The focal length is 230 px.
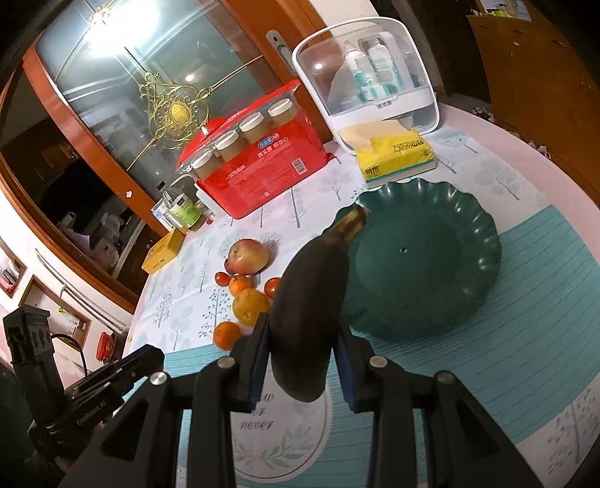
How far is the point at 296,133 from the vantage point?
1.441 ft

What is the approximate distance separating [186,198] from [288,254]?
18.09 inches

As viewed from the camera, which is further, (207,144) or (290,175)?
(290,175)

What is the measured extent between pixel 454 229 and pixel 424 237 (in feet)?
0.144

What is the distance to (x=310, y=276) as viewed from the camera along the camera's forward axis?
9.2cm

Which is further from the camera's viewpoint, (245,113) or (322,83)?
(245,113)

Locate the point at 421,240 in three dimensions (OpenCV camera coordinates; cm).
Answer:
(15.5, -2.3, 26.5)

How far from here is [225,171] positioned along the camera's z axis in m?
0.455

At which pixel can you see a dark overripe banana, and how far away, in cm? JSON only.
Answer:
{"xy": [311, 311], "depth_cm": 9.2}

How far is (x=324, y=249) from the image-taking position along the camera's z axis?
9.5cm

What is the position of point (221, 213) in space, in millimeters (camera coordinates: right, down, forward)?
(-234, -133, 642)

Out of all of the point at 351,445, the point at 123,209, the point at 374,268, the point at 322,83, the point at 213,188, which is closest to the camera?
the point at 351,445

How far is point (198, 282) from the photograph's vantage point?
49.0cm

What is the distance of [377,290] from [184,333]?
37.8 cm

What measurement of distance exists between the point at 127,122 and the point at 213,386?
2.840 ft

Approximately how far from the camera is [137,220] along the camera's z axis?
1.557m

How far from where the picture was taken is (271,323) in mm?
101

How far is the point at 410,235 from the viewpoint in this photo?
27.9 centimetres
